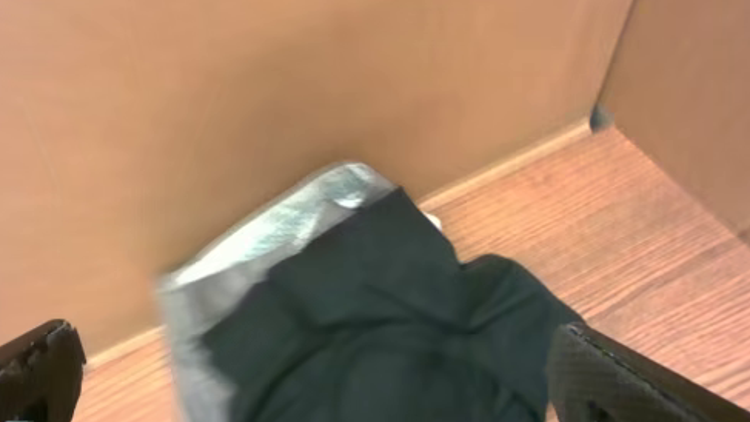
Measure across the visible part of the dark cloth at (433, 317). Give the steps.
Physical size ≈ 27.7 cm
Edge pixels: (228, 317), (576, 317)
Size in pixels = 576 - 228 = 348 px
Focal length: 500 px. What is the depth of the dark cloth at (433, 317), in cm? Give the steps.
Depth = focal length · physical size / size in pixels = 500 · 27.7 / 348 = 39.8 cm
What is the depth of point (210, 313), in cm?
43.9
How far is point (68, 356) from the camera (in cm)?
9.1
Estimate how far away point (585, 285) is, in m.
0.480
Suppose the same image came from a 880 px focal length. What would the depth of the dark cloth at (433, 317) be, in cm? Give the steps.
Depth = focal length · physical size / size in pixels = 880 · 27.7 / 348 = 70.0 cm
